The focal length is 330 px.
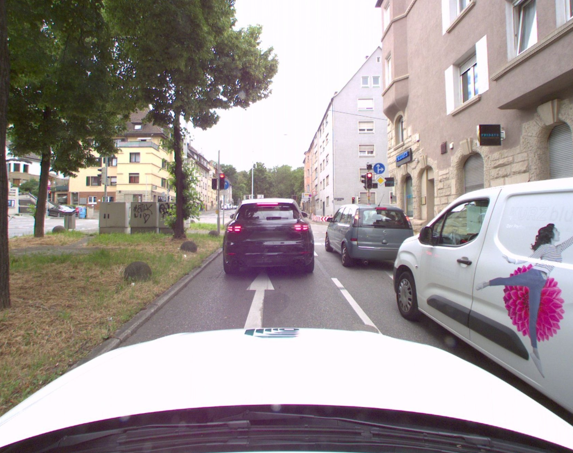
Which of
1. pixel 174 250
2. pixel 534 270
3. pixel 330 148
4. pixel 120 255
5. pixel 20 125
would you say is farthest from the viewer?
pixel 330 148

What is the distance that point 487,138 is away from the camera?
32.8 feet

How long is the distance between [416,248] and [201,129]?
1049cm

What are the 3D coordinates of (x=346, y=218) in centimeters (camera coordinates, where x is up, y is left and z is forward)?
(23, -153, 881)

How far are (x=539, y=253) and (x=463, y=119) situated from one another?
11199mm

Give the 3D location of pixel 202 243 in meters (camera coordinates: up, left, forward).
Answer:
(-0.55, 2.97, 11.52)

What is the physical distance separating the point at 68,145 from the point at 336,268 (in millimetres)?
9075

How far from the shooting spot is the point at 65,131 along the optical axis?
1040 cm

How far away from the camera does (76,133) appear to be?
1020 centimetres

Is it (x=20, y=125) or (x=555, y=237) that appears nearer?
(x=555, y=237)

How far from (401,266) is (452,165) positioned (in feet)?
31.3

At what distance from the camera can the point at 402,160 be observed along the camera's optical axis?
1725 centimetres

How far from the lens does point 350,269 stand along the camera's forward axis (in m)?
8.04

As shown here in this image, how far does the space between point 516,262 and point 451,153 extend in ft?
37.9

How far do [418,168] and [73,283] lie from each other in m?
14.8

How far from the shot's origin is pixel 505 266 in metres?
2.84

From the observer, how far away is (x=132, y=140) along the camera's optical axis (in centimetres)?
5012

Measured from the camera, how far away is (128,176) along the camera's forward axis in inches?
1854

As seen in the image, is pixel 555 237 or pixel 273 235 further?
pixel 273 235

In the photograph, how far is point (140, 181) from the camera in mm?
47119

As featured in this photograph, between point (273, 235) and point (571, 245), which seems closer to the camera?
point (571, 245)

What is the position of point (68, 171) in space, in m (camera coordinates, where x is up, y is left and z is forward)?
(1.75, 7.12, 10.33)

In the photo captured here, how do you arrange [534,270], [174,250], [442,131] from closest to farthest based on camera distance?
[534,270], [174,250], [442,131]
